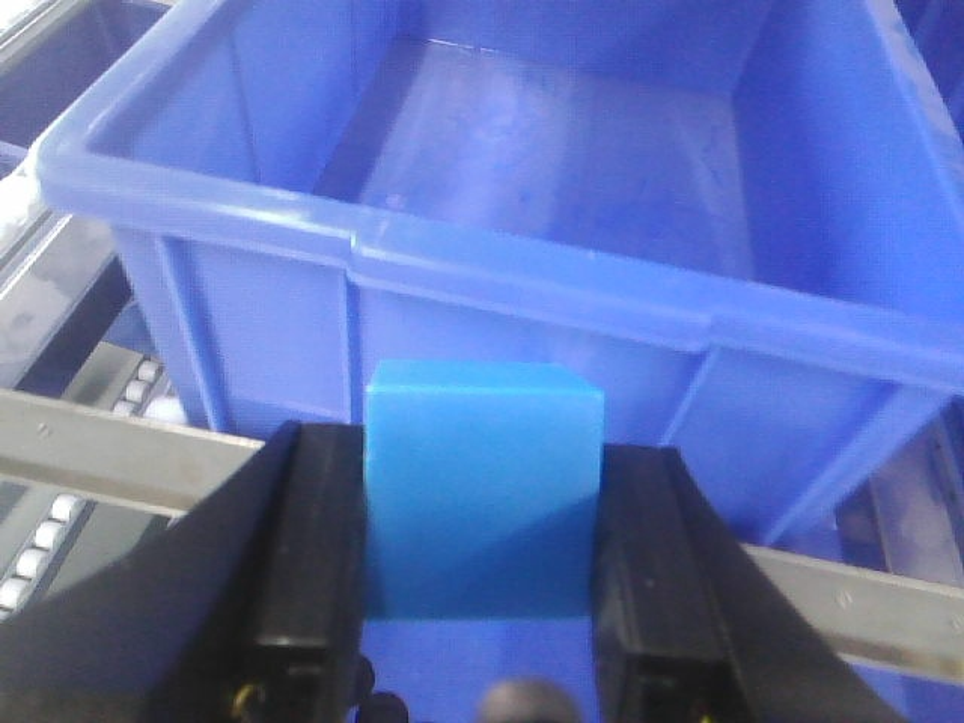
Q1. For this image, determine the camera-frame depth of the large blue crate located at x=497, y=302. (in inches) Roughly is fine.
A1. Close to 10 in.

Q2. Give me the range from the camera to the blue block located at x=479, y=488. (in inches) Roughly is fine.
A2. Roughly 4 in from the viewpoint.

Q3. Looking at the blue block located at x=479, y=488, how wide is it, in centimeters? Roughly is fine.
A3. Around 3 cm across.

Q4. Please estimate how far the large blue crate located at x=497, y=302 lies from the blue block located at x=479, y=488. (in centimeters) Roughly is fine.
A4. Straight line: 16 cm.

